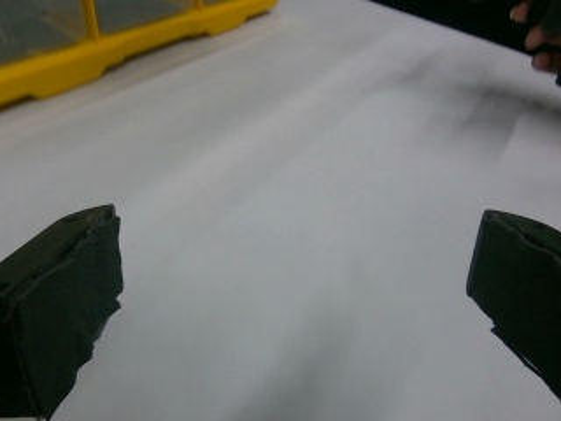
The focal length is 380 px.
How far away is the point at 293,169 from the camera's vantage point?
0.875 ft

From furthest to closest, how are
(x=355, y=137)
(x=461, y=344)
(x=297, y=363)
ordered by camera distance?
(x=355, y=137) > (x=461, y=344) > (x=297, y=363)

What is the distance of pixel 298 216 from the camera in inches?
9.25

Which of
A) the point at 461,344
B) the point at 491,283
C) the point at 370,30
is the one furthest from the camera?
the point at 370,30

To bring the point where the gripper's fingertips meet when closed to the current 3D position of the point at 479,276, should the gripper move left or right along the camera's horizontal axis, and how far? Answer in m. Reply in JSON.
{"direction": "right", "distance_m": 0.043}

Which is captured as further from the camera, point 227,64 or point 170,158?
point 227,64

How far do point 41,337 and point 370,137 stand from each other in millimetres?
285

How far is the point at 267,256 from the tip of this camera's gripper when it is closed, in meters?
0.097

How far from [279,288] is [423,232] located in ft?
0.349

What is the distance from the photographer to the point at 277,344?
175 mm

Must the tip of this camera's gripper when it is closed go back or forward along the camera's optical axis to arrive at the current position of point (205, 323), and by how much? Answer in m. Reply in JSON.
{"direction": "forward", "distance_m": 0.061}

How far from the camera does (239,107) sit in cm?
30.9

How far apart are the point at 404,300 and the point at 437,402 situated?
0.167 feet

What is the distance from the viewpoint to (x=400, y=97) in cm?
36.9

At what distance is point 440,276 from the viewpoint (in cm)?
22.2

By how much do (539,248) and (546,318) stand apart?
13 mm

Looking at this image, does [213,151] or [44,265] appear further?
[213,151]

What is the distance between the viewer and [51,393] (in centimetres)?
6.4

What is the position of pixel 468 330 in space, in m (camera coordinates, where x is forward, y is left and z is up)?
(0.200, -0.097, -0.062)

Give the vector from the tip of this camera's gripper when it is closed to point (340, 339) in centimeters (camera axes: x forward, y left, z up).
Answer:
(6.9, -2.5, -5.4)

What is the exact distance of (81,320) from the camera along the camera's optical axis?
7.3 centimetres

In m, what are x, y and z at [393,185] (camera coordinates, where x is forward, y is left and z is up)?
(0.274, -0.079, 0.018)

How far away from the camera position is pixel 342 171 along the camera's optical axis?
0.900ft

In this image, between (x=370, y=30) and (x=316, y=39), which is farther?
(x=370, y=30)

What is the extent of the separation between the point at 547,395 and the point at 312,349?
11.3cm

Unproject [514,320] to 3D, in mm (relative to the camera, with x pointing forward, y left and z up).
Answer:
(81, -49, -23)

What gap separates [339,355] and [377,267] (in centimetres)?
6.1
